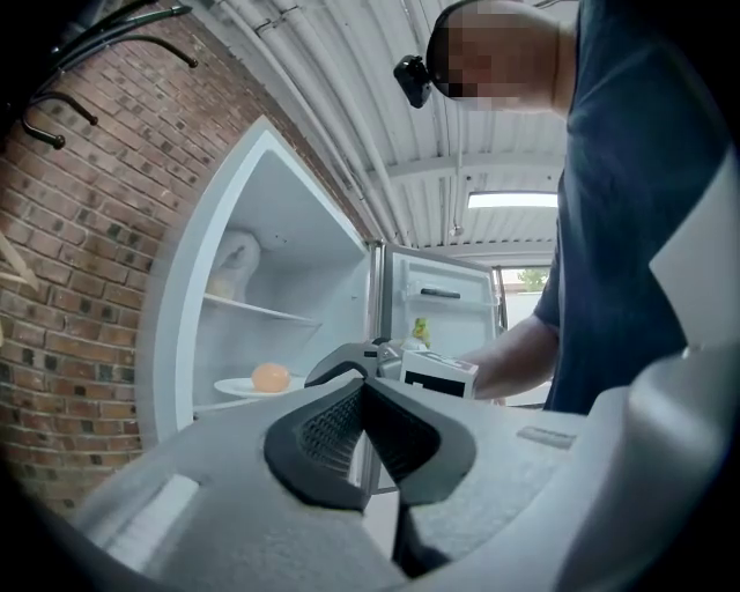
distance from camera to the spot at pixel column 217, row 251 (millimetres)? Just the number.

343

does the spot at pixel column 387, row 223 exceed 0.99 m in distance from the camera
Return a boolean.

true

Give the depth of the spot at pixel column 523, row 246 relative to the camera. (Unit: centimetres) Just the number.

280.9

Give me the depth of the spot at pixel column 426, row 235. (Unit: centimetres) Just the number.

309.0

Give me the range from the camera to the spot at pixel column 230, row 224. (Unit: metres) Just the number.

0.363

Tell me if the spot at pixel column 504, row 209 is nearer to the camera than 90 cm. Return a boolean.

false

